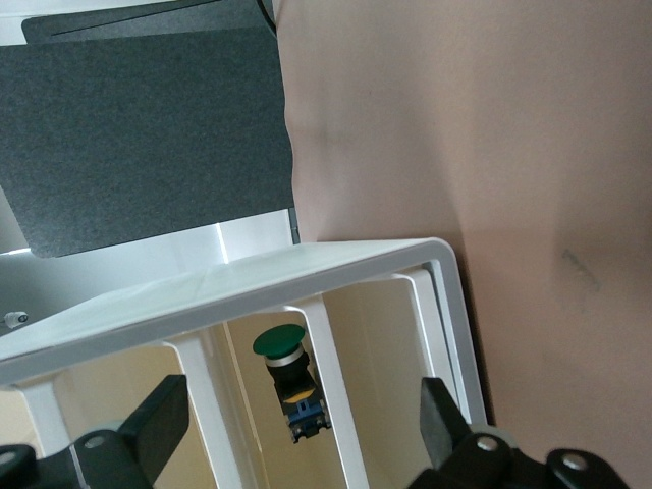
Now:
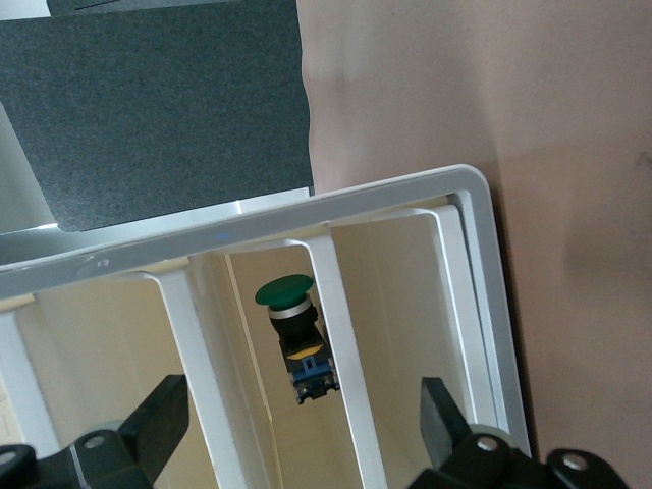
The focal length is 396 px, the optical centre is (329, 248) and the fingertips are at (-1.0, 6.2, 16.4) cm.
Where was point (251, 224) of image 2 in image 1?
[255, 298]
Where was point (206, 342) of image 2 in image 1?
[216, 397]
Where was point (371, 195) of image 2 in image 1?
[357, 267]
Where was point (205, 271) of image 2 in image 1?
[211, 333]
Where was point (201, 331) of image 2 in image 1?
[212, 388]
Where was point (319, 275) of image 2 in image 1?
[313, 336]
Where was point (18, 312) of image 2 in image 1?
[54, 381]
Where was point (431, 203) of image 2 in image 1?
[407, 269]
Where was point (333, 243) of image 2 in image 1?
[325, 306]
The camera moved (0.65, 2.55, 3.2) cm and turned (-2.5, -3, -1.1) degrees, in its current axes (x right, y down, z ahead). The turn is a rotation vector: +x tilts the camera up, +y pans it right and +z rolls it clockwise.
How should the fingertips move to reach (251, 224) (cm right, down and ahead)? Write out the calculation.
Match in image 1: (255, 298)
Lens distortion: small
Corrected for the turn = (255, 298) rotated by (2.5, 3, 1.1) degrees = (276, 279)
Parallax in y = 279 − 224 = 55 px
Pixels from centre = 279 − 248 = 31 px
Depth = (focal length × move down − pixels from centre × move ahead) ÷ parallax = (396 × 2.55 − 31 × 3.2) ÷ 55 = (1009.8 − 99.2) ÷ 55 = 910.6 ÷ 55 = 16.6 cm
Right of the camera = (x − centre x) × depth ÷ focal length = (251 − 329) × 16.6 ÷ 396 = -3.3 cm
Down from the camera = (y − centre y) × depth ÷ focal length = (224 − 248) × 16.6 ÷ 396 = -1.0 cm
Offset = (right, down, depth) − fingertips = (-3.3, -1.0, 16.6) − (-1.0, 6.2, 16.4) = (-2.3, -7.2, 0.2) cm
Between the fingers? no
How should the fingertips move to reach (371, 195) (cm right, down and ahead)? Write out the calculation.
Match in image 1: (357, 267)
Lens distortion: small
Corrected for the turn = (357, 267) rotated by (2.5, 3, 1.1) degrees = (378, 250)
Parallax in y = 250 − 195 = 55 px
Pixels from centre = 250 − 248 = 2 px
Depth = (focal length × move down − pixels from centre × move ahead) ÷ parallax = (396 × 2.55 − 2 × 3.2) ÷ 55 = (1009.8 − 6.4) ÷ 55 = 1003.4 ÷ 55 = 18.2 cm
Right of the camera = (x − centre x) × depth ÷ focal length = (371 − 329) × 18.2 ÷ 396 = 1.9 cm
Down from the camera = (y − centre y) × depth ÷ focal length = (195 − 248) × 18.2 ÷ 396 = -2.4 cm
Offset = (right, down, depth) − fingertips = (1.9, -2.4, 18.2) − (-1.0, 6.2, 16.4) = (2.9, -8.6, 1.8) cm
Between the fingers? no
